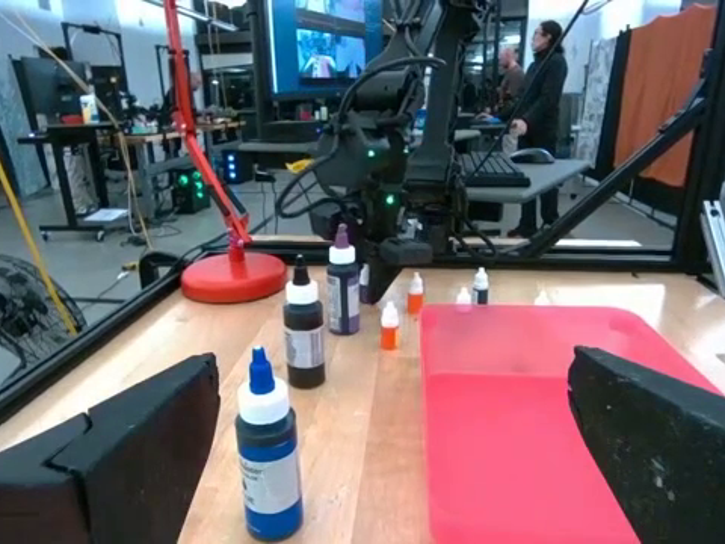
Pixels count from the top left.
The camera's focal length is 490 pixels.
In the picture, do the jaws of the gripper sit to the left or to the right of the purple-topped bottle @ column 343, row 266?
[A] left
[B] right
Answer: B
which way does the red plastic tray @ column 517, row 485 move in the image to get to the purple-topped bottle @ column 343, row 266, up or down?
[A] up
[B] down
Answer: A
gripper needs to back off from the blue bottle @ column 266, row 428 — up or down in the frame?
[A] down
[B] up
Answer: B
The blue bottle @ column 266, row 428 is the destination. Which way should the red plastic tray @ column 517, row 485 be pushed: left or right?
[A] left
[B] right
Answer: A
